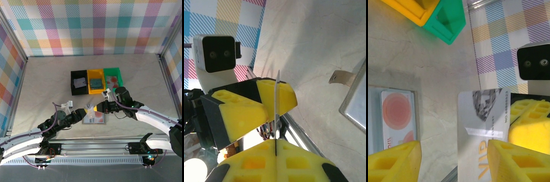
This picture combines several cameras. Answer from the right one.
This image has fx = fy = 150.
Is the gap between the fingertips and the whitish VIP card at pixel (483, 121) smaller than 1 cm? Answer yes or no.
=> no
